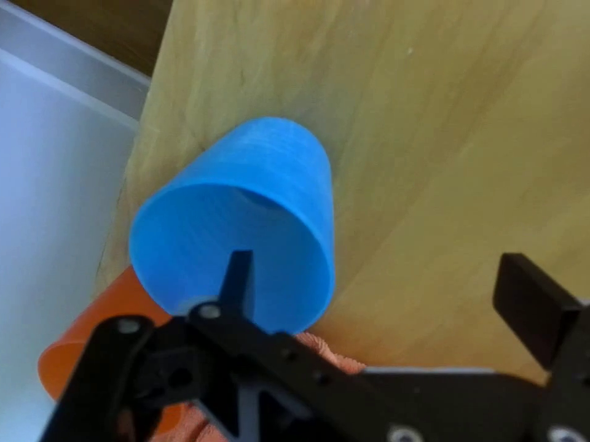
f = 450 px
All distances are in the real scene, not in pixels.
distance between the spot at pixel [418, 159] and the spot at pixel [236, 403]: 15.6 cm
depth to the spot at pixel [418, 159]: 21.9 cm
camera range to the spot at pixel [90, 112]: 97.5 cm
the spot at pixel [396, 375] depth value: 9.6 cm
